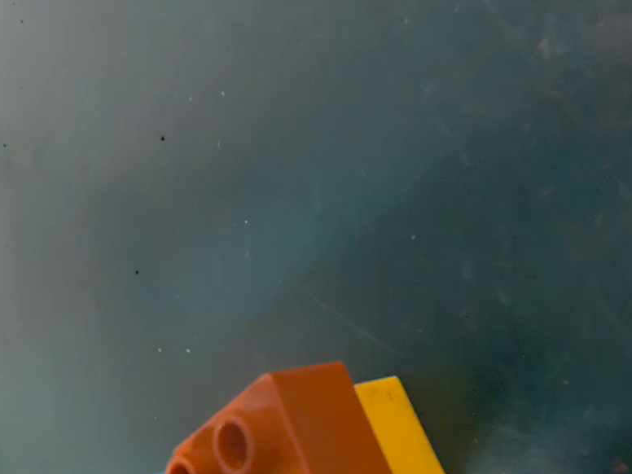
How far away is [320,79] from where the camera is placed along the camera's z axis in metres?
0.161

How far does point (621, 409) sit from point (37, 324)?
269 millimetres

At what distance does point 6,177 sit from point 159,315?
0.588ft

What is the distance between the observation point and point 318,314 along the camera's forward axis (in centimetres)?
15.3

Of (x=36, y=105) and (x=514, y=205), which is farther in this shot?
(x=36, y=105)

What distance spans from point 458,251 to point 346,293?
3.3cm

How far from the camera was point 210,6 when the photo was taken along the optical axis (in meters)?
0.196

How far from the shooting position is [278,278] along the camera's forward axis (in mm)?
165

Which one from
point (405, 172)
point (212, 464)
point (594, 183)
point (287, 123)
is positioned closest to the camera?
point (212, 464)

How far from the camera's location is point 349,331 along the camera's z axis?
146 mm

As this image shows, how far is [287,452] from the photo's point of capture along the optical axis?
0.262 feet

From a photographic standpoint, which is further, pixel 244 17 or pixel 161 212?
pixel 161 212

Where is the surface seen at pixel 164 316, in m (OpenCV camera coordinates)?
(-0.057, 0.028, 0.201)

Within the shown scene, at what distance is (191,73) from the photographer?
201 millimetres

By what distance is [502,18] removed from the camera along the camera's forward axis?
0.129m

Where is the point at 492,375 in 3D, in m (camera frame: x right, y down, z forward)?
(0.038, 0.029, 0.120)

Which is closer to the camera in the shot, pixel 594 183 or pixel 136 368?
pixel 594 183

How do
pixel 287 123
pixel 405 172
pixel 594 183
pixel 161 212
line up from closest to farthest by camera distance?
pixel 594 183 → pixel 405 172 → pixel 287 123 → pixel 161 212

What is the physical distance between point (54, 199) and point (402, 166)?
0.201m

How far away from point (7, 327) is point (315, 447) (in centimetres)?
29.1

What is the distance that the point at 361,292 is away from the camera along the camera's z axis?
0.474 ft

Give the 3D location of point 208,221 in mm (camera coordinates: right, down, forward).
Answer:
(-38, -4, 189)

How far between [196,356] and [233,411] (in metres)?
0.108
